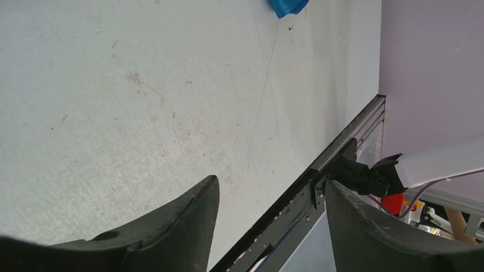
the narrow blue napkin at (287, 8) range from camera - 345 mm
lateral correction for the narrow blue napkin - right: 19 mm
